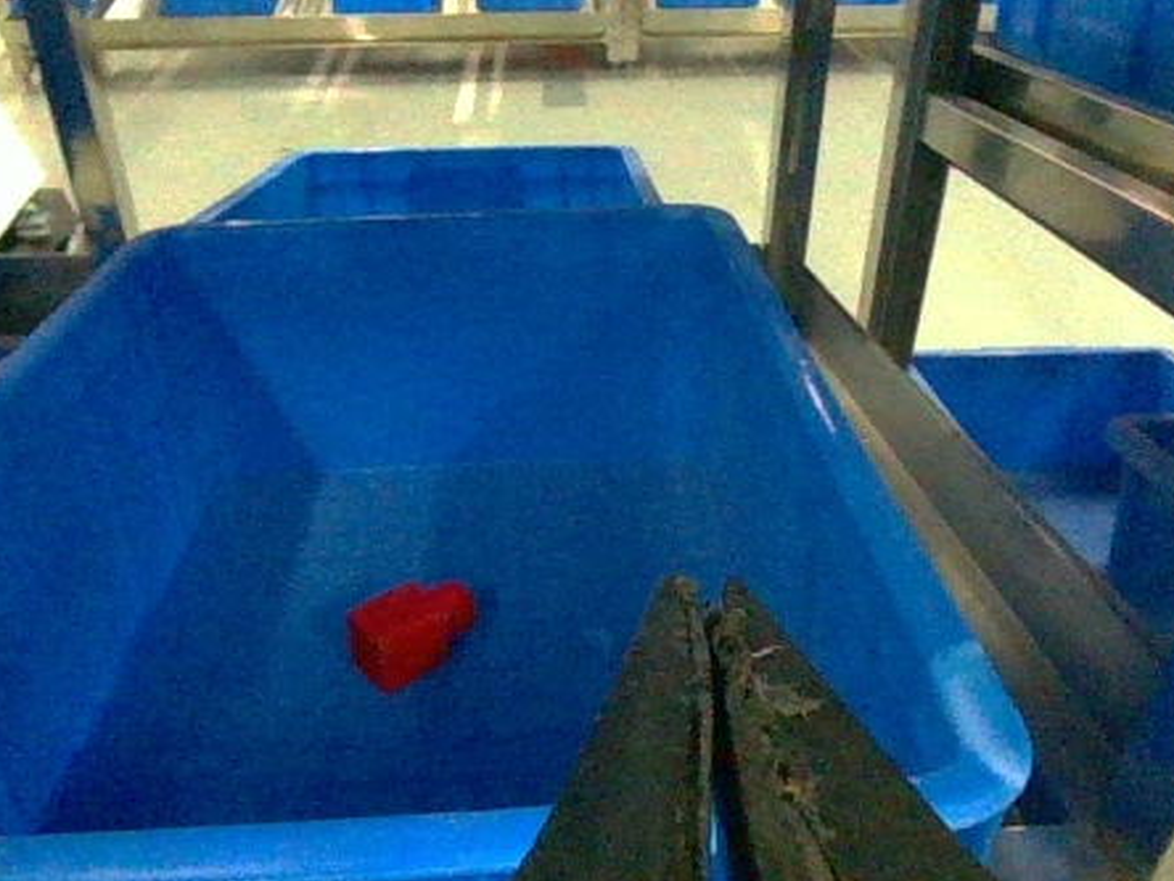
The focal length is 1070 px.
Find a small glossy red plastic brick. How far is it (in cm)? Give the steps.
Pixel: (405, 628)
Endpoints: (354, 660), (474, 599)
Size in the image = sqrt((474 - 354)^2 + (660 - 599)^2) = 135 px
True size: about 6.3 cm
Distance = focal length * true size / size in the image = 1070 * 6.3 / 135 = 49.9 cm
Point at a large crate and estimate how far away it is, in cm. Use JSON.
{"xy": [559, 178], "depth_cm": 102.1}
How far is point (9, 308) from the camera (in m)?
1.053
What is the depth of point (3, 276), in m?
1.050
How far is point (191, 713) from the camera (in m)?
0.479
